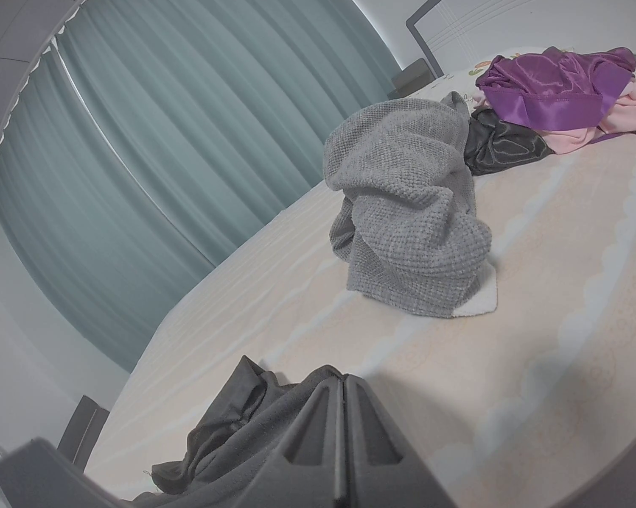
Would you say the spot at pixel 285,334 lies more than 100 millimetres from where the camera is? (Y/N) Y
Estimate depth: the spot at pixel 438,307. 11.2 centimetres
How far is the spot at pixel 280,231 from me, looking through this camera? 64.9 centimetres
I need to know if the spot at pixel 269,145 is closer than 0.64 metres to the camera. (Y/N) N
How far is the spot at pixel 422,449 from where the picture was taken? 7.0 centimetres
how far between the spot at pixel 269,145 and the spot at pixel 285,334 120.9 centimetres
